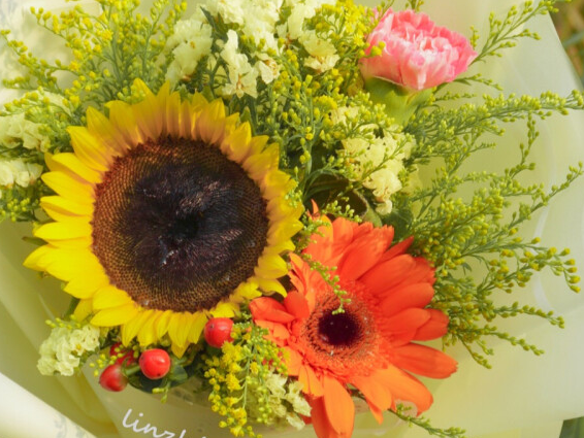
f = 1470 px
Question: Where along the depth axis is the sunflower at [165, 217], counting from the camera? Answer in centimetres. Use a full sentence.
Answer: The camera's distance to the sunflower at [165, 217] comes out to 67 centimeters.

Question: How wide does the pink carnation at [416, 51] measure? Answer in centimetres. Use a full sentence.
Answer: The width of the pink carnation at [416, 51] is 5 centimeters.

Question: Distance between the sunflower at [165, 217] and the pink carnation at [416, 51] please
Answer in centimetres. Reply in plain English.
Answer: Straight-line distance, the sunflower at [165, 217] to the pink carnation at [416, 51]: 13 centimeters.

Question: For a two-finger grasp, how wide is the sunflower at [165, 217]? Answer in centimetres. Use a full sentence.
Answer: A grasp on the sunflower at [165, 217] requires a jaw opening of about 12 centimeters.

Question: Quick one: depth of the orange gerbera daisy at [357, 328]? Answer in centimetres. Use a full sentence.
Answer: From the lens, the orange gerbera daisy at [357, 328] is about 65 centimeters away.

